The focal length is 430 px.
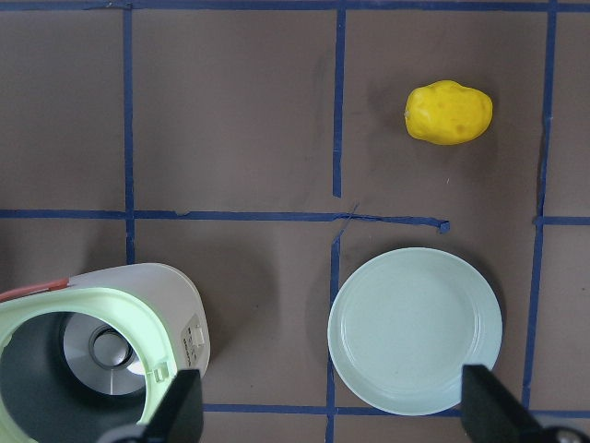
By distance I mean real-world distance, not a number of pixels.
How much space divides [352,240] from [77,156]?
340mm

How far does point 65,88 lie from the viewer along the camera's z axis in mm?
498

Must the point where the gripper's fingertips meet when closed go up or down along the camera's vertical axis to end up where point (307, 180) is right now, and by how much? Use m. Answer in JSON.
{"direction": "up", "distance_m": 0.106}

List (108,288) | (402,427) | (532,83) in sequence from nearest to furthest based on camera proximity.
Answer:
(108,288) < (532,83) < (402,427)

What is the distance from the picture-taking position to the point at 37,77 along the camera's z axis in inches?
19.57

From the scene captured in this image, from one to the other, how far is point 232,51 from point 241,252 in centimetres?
23.3

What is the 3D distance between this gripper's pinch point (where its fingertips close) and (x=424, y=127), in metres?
0.352

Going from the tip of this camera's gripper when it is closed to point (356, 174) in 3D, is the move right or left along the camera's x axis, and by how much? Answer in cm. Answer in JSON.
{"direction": "right", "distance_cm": 5.8}

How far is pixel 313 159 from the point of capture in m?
0.502

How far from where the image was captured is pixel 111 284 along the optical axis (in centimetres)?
37.1

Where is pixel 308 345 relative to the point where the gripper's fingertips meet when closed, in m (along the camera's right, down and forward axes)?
(0.002, 0.094, 0.364)

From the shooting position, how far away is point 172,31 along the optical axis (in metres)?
0.490

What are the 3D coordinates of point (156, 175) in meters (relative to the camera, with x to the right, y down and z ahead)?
(-0.166, -0.054, 0.507)

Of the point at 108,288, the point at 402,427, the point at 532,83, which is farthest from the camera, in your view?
the point at 402,427

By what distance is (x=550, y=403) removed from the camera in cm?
52.4

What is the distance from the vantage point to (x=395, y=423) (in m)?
0.531

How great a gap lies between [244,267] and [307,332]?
0.111 metres

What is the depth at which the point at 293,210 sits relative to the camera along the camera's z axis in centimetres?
50.8

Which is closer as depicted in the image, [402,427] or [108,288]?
[108,288]

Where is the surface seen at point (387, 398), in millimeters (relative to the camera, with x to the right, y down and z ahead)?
(108, 211, 512)

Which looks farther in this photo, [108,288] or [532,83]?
[532,83]

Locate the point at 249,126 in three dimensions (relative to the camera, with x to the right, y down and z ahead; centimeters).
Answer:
(-5.5, -11.0, 49.9)

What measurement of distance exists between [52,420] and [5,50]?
0.417 metres

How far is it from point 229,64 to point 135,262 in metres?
0.259

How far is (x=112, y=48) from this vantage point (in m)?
0.493

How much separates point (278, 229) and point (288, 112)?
13.7 cm

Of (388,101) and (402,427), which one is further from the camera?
(402,427)
